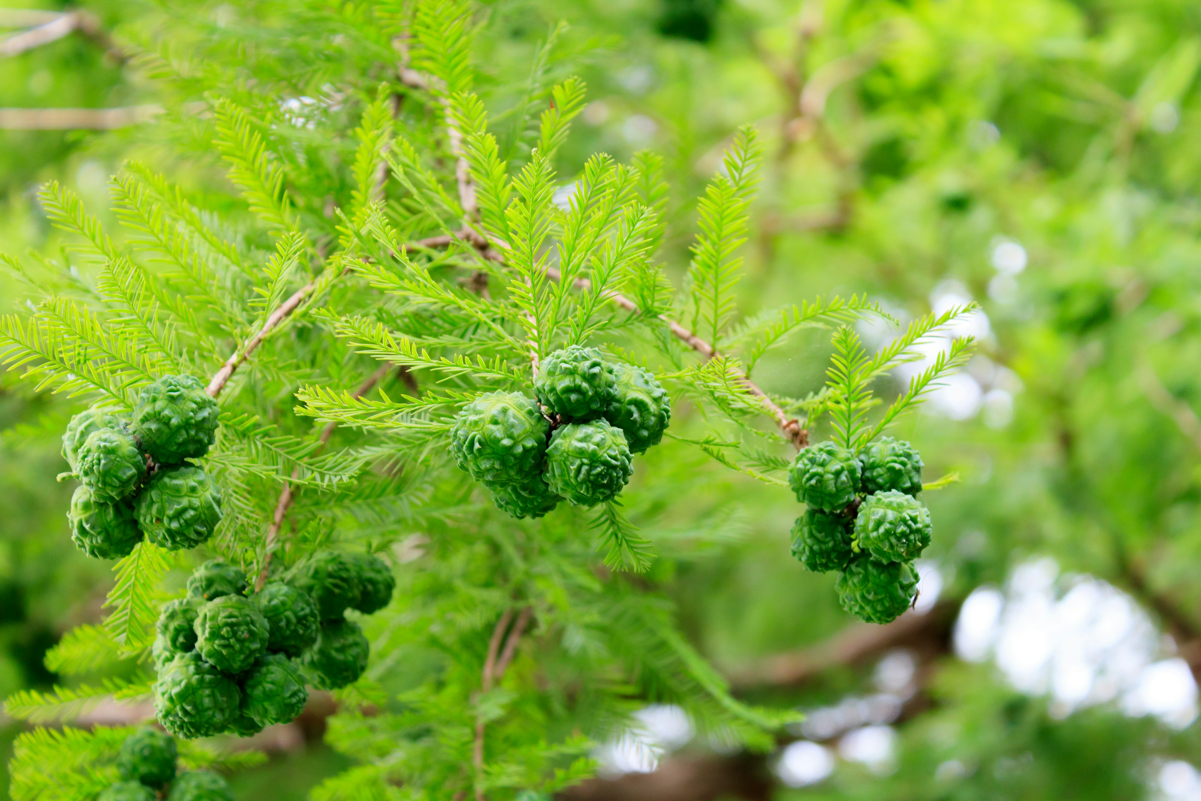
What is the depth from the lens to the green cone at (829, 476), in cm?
78.0
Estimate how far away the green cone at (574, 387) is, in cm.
75.8
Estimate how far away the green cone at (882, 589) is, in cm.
77.8
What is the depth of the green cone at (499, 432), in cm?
75.6
